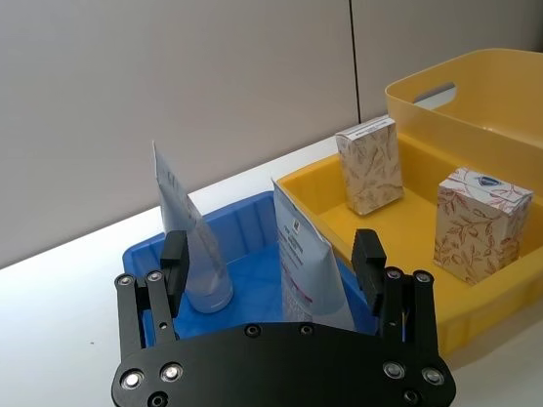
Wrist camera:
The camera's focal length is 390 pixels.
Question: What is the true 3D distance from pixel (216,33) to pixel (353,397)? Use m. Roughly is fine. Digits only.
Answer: 0.43

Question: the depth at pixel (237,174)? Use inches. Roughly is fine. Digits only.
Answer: 22

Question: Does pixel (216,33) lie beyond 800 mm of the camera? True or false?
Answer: False.

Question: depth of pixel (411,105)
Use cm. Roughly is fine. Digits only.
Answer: 41

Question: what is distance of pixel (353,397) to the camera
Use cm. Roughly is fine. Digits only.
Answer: 10

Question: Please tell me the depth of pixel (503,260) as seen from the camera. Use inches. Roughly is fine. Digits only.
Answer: 12

